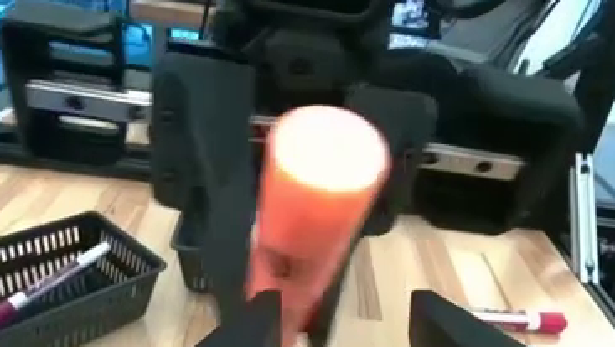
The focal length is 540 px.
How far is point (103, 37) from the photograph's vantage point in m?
0.169

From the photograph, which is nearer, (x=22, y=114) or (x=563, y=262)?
(x=22, y=114)

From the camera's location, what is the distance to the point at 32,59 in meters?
0.173

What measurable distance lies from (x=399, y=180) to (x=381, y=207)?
0.044 feet

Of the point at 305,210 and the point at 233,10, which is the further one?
the point at 233,10

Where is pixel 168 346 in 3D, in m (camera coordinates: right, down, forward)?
(-0.108, 0.134, 0.411)

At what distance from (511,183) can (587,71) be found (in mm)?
462

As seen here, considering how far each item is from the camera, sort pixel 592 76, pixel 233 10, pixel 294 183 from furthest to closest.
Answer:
1. pixel 592 76
2. pixel 233 10
3. pixel 294 183

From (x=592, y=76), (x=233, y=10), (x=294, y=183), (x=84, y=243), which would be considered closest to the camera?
(x=294, y=183)

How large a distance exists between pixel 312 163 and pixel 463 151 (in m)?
0.115

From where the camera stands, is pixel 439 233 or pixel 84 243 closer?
pixel 84 243

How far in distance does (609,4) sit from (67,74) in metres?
0.560

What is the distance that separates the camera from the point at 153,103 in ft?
0.538

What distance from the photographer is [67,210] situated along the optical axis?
577 millimetres

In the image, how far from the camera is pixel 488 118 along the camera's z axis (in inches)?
7.53

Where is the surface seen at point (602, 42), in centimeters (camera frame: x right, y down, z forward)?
(30.5, -13.4, 57.7)

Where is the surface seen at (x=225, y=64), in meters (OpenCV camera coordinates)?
(-0.024, -0.031, 0.159)

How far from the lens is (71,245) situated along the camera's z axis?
46.7 centimetres

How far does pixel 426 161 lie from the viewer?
0.195 m

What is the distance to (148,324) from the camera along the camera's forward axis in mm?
432

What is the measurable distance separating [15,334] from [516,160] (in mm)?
323

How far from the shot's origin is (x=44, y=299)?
422mm

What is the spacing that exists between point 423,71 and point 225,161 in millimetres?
82
